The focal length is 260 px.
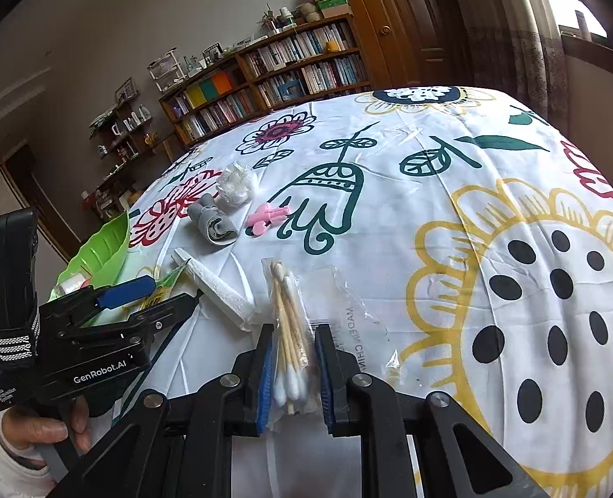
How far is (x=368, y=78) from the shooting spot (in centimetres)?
141.3

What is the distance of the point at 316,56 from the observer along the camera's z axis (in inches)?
53.92

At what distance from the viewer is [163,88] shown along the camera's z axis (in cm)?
159.0

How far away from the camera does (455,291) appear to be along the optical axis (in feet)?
0.390

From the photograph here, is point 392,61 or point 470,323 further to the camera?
point 392,61

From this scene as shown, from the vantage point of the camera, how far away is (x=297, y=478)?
0.260ft

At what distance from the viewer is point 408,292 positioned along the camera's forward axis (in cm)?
12.9

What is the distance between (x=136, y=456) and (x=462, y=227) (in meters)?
0.191

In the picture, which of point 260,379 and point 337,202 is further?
point 337,202

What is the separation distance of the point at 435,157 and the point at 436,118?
0.359 feet

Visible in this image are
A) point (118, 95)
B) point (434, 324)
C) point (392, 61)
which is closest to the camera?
point (434, 324)

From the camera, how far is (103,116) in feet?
5.847

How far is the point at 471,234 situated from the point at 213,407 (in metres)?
0.163

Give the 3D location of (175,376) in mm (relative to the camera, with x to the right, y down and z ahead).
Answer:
(-87, 83, 138)

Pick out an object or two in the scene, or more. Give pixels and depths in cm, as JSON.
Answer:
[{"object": "flower-print tablecloth", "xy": [505, 180], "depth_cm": 15.8}]

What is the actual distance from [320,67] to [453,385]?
1875 mm

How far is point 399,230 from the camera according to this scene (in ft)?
0.533

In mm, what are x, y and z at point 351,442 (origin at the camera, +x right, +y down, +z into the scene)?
(20, 83, 86)
